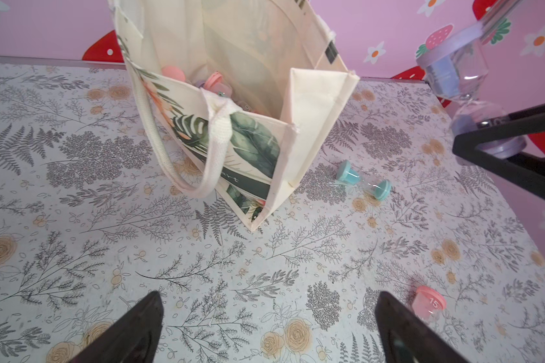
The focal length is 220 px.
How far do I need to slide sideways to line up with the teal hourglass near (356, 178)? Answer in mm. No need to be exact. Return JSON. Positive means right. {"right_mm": 166}
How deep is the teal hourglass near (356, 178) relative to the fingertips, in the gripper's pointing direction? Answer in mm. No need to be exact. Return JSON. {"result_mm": 315}
